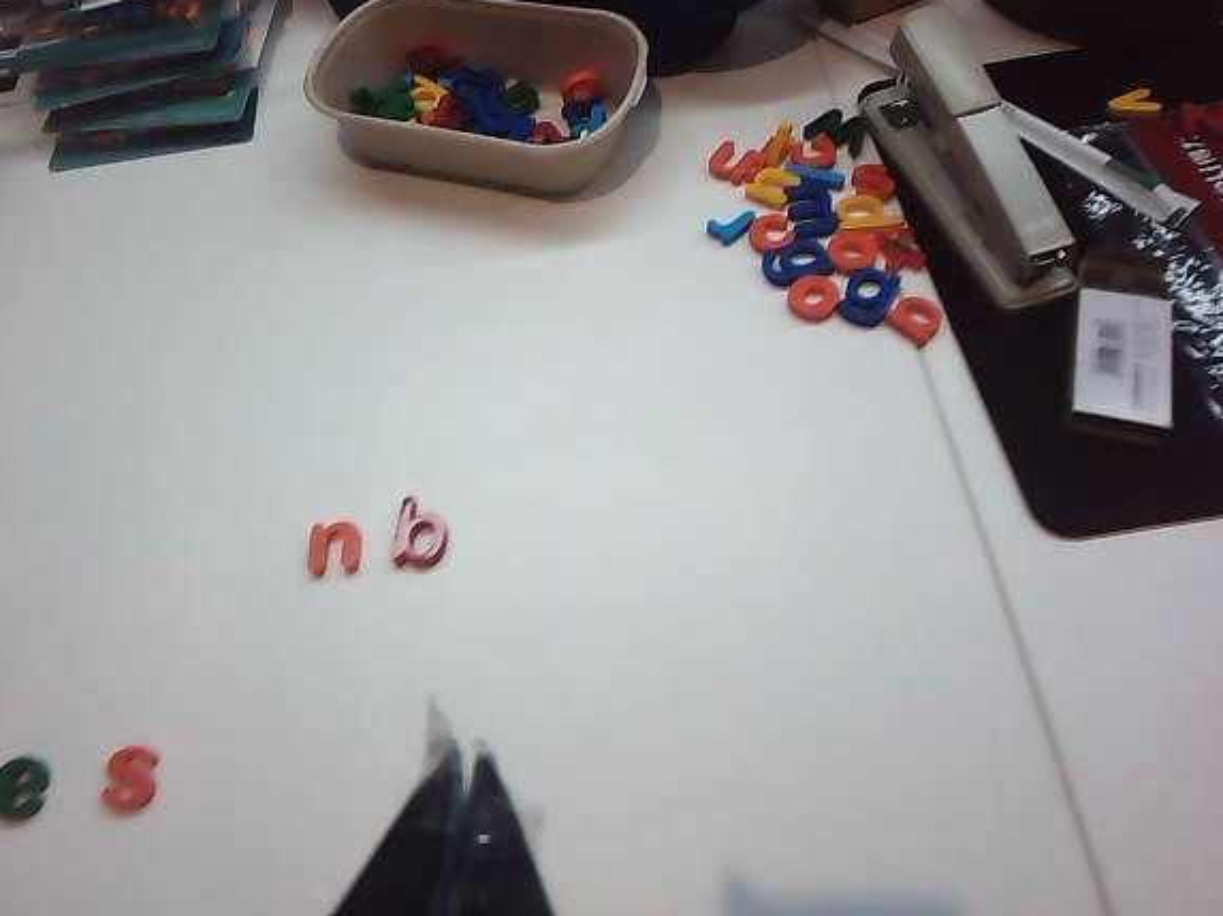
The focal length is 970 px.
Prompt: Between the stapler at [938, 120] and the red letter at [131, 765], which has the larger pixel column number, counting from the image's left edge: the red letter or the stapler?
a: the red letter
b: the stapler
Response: b

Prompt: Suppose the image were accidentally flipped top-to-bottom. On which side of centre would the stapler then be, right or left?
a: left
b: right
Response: b

